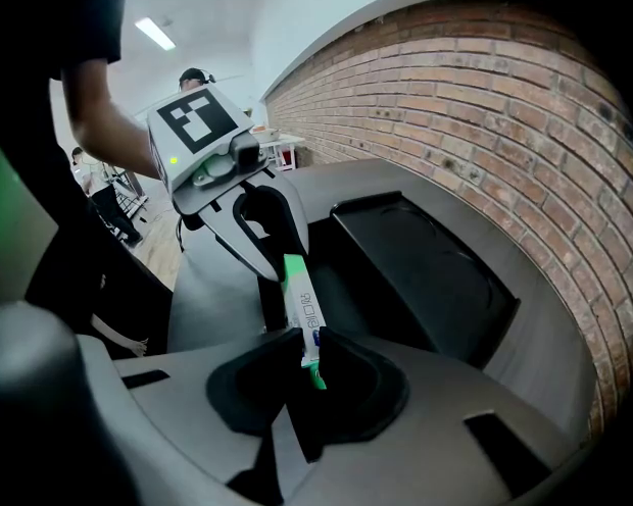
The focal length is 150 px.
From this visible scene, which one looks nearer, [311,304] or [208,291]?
[311,304]

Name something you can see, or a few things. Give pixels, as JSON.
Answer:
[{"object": "ceiling light strip", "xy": [156, 35]}]

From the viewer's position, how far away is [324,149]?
1124 mm

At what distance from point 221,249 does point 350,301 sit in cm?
25.9

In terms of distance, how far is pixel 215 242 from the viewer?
29.3 cm

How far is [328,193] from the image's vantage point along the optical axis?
0.406 m

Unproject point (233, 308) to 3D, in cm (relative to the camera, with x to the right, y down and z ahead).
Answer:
(-11.8, 8.0, 19.7)

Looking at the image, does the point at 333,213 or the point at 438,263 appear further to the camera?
the point at 333,213

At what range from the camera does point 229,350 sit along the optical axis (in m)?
0.062

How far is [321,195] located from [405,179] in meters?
0.337

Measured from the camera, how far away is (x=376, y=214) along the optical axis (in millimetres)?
212

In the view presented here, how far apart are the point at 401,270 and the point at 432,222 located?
0.111 metres

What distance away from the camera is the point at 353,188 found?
16.77 inches

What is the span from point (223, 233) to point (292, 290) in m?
0.080

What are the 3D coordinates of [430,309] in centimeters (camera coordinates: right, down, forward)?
(10.2, 5.1, 11.6)

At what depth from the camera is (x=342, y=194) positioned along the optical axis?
40.0 cm

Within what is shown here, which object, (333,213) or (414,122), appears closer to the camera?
(333,213)

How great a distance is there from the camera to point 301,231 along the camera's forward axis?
164mm
